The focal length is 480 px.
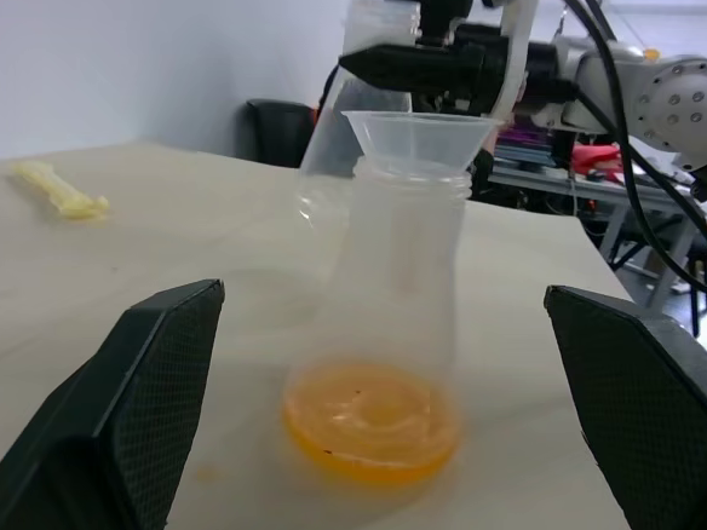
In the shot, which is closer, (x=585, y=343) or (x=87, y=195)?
(x=585, y=343)

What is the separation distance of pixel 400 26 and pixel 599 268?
1.404 ft

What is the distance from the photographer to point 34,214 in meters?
0.439

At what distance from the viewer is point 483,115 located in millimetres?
264

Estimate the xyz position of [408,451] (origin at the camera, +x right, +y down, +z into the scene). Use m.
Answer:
(0.025, 0.086, 0.218)

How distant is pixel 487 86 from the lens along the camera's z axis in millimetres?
254

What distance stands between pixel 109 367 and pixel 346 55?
0.757ft

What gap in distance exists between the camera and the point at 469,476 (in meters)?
0.212

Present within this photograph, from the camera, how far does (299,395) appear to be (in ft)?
0.798

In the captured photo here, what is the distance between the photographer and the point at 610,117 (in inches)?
11.25

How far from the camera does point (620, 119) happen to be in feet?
0.915

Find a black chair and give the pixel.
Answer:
[282, 128]

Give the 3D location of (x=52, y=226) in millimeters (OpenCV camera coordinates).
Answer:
(-268, -34, 420)

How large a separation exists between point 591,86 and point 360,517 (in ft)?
0.882

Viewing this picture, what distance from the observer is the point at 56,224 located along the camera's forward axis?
0.424m

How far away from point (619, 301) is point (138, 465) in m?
0.082

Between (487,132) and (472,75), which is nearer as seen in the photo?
(487,132)

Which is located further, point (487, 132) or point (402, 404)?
point (402, 404)
